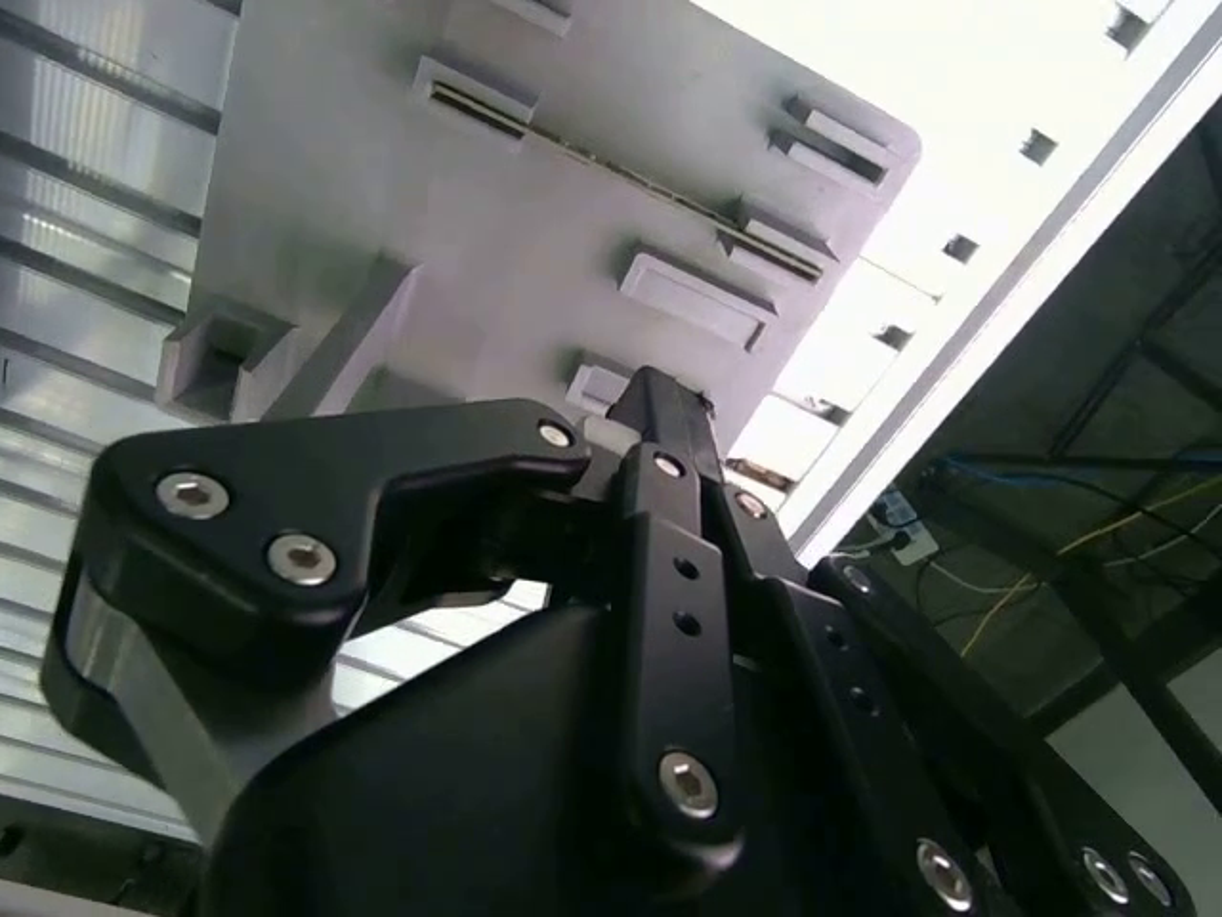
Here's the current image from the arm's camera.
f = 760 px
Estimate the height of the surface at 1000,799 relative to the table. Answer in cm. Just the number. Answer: 21.8
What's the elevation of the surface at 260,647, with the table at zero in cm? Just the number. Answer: 22.2
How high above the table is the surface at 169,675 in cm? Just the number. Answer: 22.3
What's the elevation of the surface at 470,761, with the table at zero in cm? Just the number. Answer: 22.9
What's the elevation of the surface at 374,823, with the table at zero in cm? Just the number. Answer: 23.7
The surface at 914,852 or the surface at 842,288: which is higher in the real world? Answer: surface at 914,852
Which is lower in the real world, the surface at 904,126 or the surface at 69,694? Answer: surface at 904,126
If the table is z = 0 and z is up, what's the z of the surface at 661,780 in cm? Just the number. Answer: 23.2
